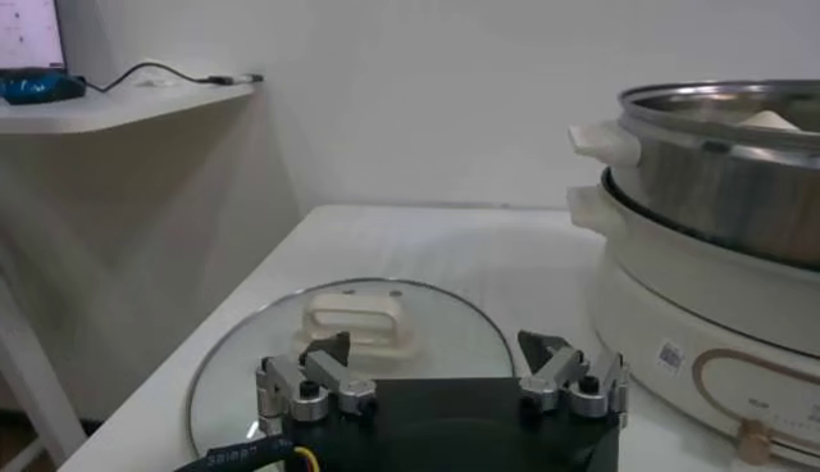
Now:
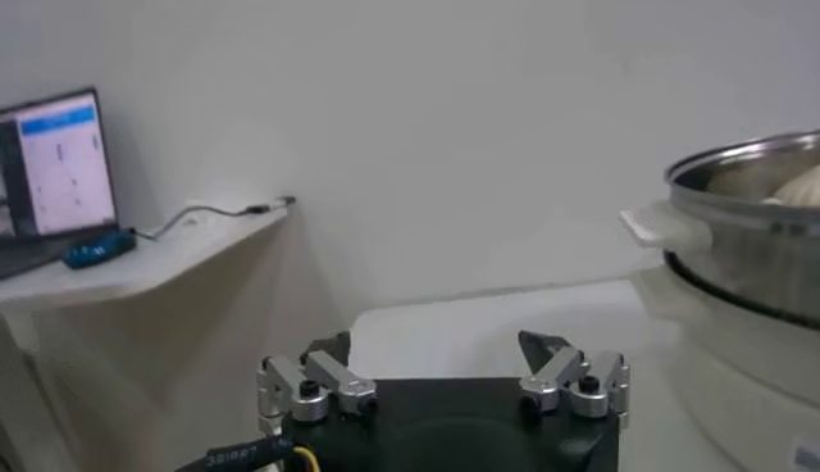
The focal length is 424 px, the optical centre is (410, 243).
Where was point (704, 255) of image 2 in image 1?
[631, 170]
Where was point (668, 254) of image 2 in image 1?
[605, 175]
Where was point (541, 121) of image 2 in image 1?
[525, 35]
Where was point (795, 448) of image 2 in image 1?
[662, 344]
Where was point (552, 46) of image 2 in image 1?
out of view
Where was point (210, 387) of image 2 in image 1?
[160, 260]
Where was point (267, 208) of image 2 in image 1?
[231, 81]
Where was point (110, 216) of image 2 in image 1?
[58, 62]
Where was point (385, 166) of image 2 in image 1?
[360, 57]
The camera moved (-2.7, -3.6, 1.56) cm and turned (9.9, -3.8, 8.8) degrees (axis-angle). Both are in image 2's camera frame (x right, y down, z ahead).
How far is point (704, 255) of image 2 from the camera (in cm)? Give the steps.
Match in image 1: (631, 170)
Lens distortion: small
With the camera's turn undone = (631, 170) rotated by (-9.9, 3.8, -8.8) degrees = (654, 207)
Shift in x = 654 - 704 = -50 px
Pixels from centre = 654 - 410 = 244 px
Depth = (focal length * move right - pixels from centre * move ahead) / shift = (424 * (-2.7) - 244 * 1.56) / (-50) = (-1144.8 - 380.64) / (-50) = -1525.44 / (-50) = 30.5 cm
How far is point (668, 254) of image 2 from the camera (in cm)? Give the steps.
Match in image 1: (605, 175)
Lens distortion: small
With the camera's turn undone = (605, 175) rotated by (-9.9, 3.8, -8.8) degrees = (629, 216)
Shift in x = 629 - 668 = -39 px
Pixels from centre = 629 - 410 = 219 px
Depth = (focal length * move right - pixels from centre * move ahead) / shift = (424 * (-2.7) - 219 * 1.56) / (-39) = (-1144.8 - 341.64) / (-39) = -1486.44 / (-39) = 38.1 cm
